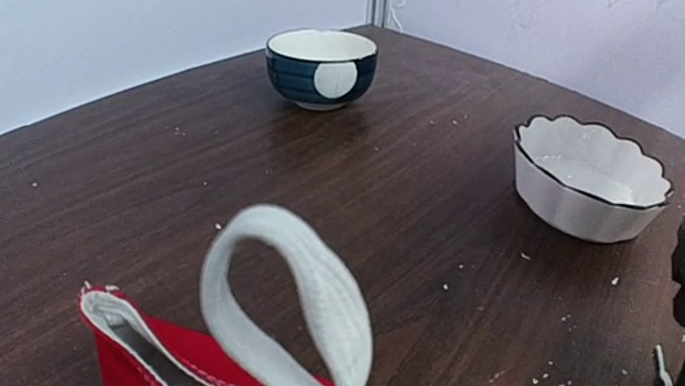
grip width for the blue bowl at pixel [320, 70] (inches): 4.1
